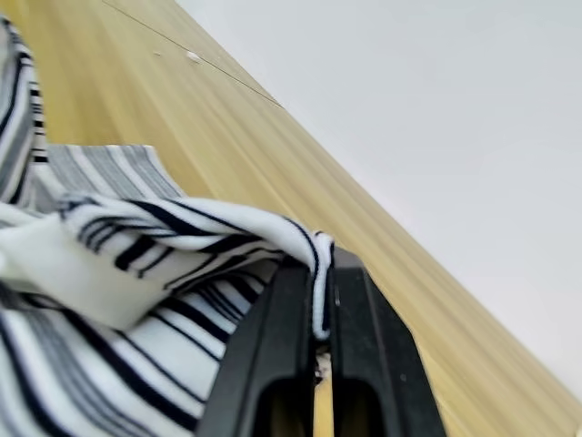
Is pixel (566,160) further back in the scene than pixel (441,102)?
No.
Is pixel (498,322) further back in the scene than pixel (339,273)?
Yes.
Is pixel (496,238) further back in the scene than pixel (305,120)?
No.
Let me know the depth of pixel (413,159). No need to be exact.
612mm.
